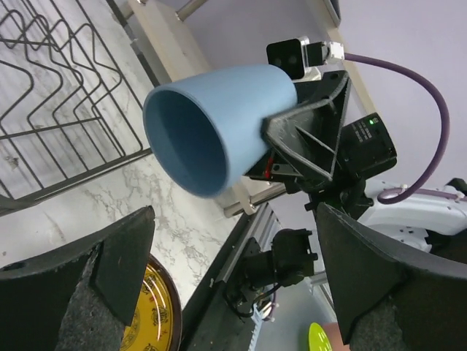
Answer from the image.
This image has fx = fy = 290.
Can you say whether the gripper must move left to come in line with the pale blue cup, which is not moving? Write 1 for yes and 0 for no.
1
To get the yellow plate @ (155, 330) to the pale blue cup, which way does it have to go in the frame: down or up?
up
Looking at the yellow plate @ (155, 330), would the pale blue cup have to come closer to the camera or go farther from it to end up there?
farther
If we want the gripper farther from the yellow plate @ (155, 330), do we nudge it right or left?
right
